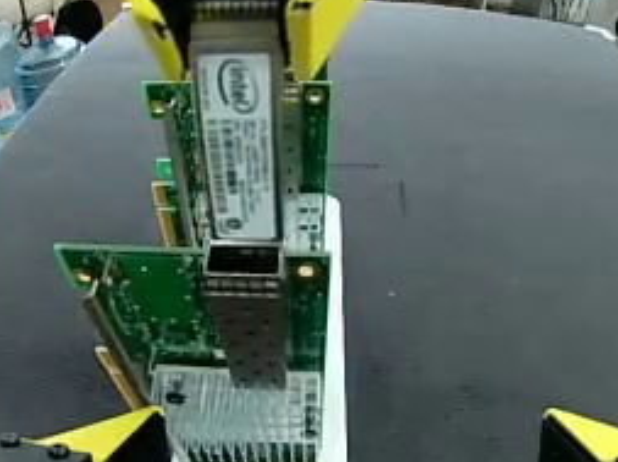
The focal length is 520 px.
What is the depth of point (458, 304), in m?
0.292
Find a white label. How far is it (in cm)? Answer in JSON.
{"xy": [233, 81], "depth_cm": 8.4}
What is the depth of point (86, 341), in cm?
25.3
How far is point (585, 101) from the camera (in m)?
0.493
